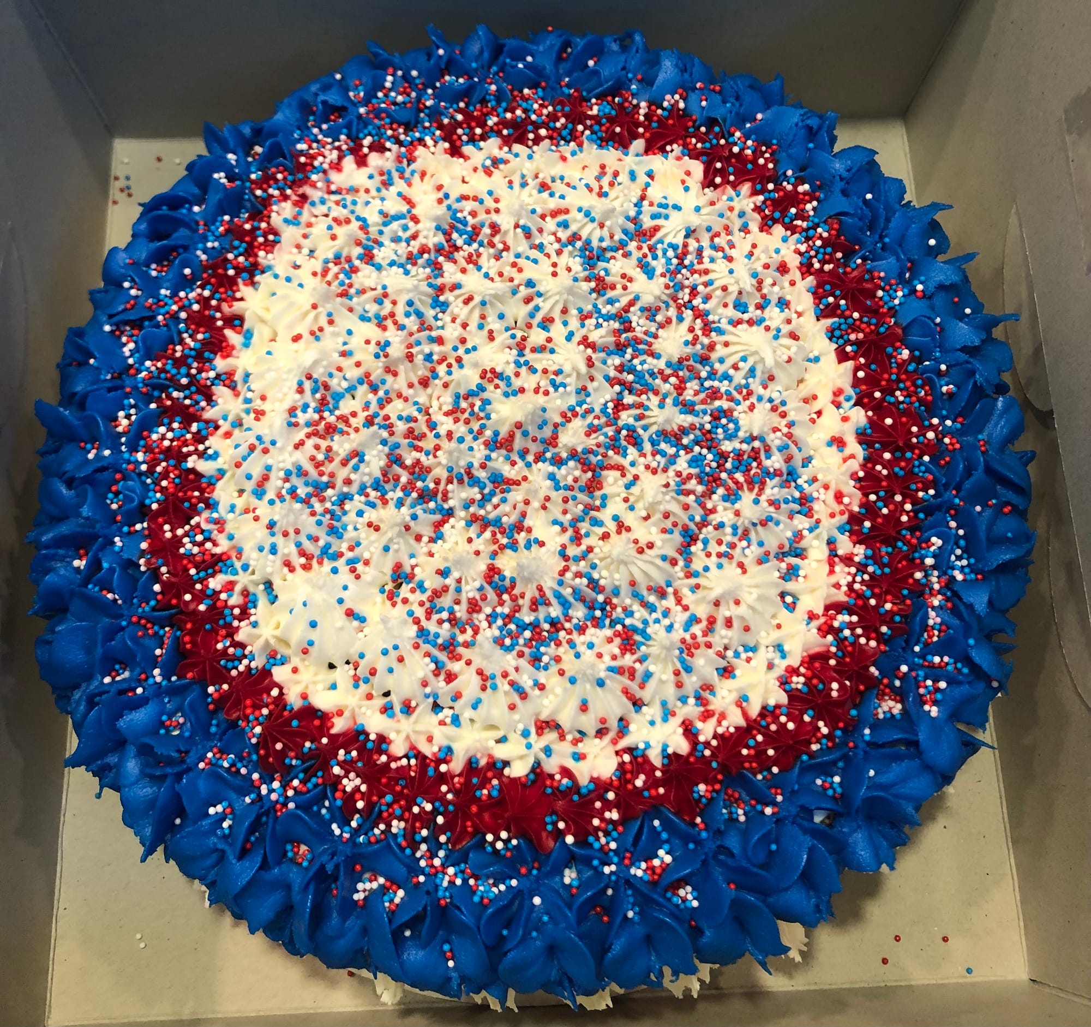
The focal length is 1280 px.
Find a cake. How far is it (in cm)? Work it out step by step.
Position in the image: (528, 516)
Edges: (39, 646), (1009, 401)
Apparent span = sqrt((1009 - 39)**2 + (646 - 401)**2) = 1000 px
True span ~ 24.7 cm
Depth = focal length * true span / apparent span = 1280 * 24.7 / 1000 = 31.6 cm
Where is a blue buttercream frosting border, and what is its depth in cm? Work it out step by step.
Position in the image: (710, 853)
Edges: (61, 700), (1023, 502)
Apparent span = sqrt((1023 - 61)**2 + (700 - 502)**2) = 982 px
True span ~ 23.8 cm
Depth = focal length * true span / apparent span = 1280 * 23.8 / 982 = 31.0 cm
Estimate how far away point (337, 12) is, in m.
0.39
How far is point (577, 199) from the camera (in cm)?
34.1
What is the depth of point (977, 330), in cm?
33.2
